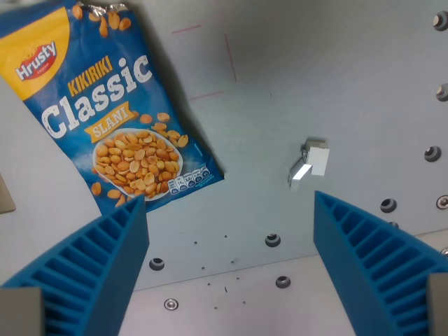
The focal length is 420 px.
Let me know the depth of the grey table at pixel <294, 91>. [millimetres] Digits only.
425
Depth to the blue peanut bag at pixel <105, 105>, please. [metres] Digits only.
0.391
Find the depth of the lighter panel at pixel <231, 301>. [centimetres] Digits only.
52.4
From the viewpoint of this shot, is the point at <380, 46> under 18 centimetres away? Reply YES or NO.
NO
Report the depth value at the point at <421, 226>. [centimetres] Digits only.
49.3
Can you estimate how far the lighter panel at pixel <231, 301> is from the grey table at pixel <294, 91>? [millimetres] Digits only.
266
